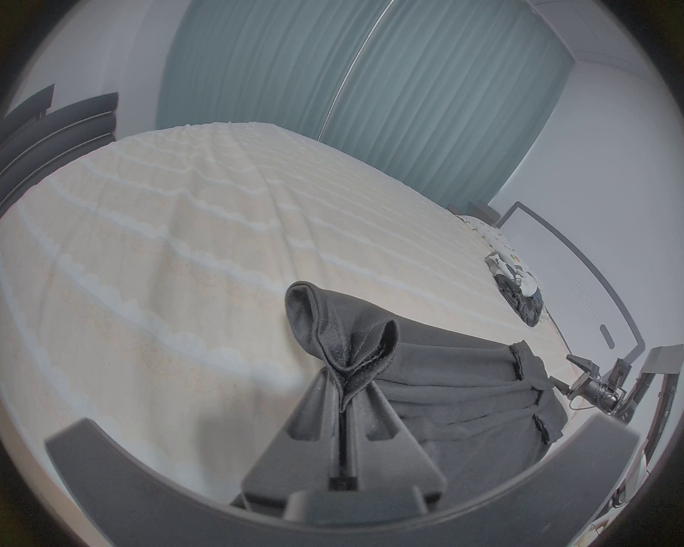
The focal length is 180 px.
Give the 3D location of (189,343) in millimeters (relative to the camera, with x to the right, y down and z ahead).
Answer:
(-103, 47, 99)

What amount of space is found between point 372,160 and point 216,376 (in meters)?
1.676

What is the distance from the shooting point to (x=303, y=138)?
2.819 ft

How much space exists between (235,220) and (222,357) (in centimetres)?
15.8

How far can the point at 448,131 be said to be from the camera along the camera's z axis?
1.179 metres

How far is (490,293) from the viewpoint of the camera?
0.440 metres

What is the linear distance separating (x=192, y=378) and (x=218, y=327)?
4.0cm

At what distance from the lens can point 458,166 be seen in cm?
137.9

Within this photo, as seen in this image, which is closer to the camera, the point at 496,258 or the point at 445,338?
the point at 445,338

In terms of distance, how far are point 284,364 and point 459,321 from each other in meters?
0.272

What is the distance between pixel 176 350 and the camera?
91 millimetres

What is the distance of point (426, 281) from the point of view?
300 millimetres

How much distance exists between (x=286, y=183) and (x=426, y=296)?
32.1 centimetres

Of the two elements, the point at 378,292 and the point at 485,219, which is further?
the point at 485,219

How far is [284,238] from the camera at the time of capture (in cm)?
20.6

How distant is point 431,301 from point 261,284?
0.238 meters

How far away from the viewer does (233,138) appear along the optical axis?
16.70 inches

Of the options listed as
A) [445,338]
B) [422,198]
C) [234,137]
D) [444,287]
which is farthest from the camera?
[422,198]

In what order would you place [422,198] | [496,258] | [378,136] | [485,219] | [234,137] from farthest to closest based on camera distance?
1. [485,219]
2. [378,136]
3. [422,198]
4. [496,258]
5. [234,137]

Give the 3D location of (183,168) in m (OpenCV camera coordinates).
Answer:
(-0.269, -0.179, 0.227)

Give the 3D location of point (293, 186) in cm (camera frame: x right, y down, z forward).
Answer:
(-9.2, -16.5, 32.6)

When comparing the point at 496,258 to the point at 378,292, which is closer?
the point at 378,292

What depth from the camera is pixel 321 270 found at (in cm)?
20.3
